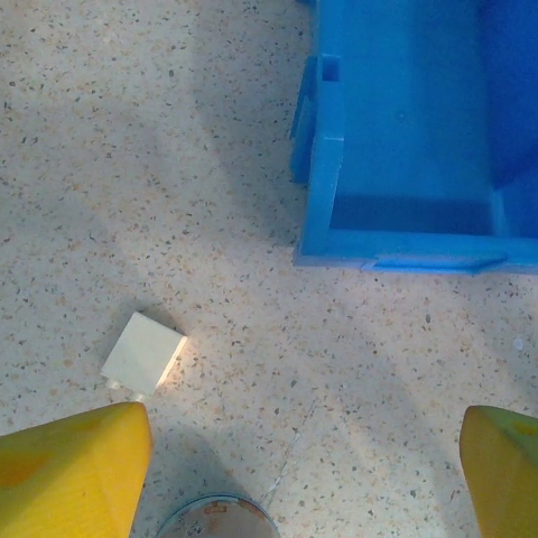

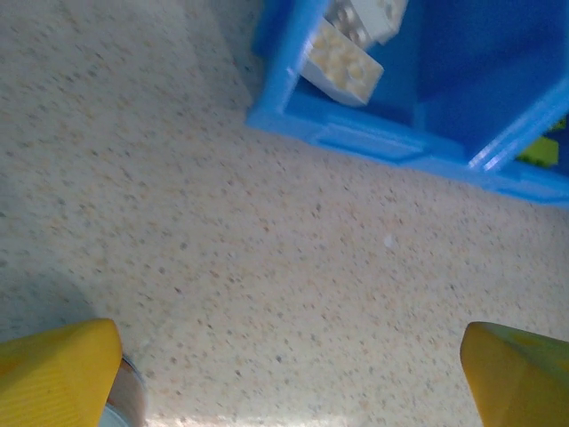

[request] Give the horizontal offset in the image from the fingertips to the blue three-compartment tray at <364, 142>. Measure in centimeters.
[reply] 4.4 cm to the right
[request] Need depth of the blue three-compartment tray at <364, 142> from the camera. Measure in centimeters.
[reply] approx. 20.5 cm
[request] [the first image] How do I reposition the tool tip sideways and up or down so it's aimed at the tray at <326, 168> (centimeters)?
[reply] 0.9 cm to the right, 2.6 cm up
